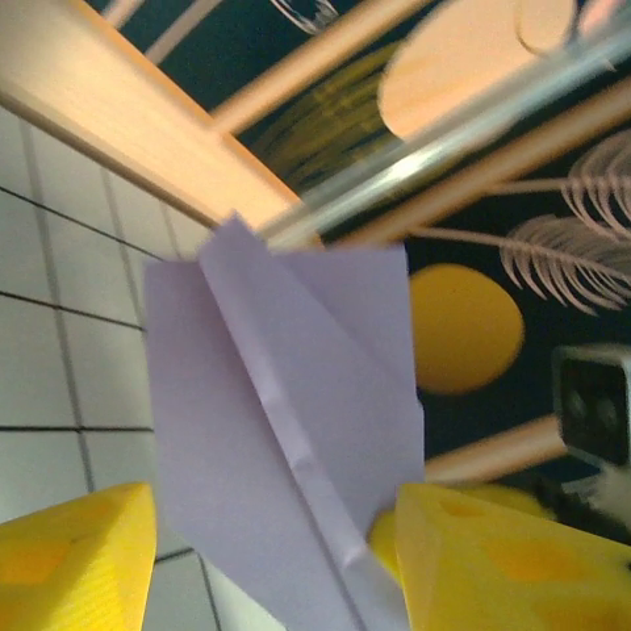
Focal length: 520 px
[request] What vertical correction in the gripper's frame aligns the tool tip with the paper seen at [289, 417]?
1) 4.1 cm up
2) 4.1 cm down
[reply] 2
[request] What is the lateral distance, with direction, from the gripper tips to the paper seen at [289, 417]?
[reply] 0.7 cm right
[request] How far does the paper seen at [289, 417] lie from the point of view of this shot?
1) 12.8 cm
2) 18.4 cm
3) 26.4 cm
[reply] 2
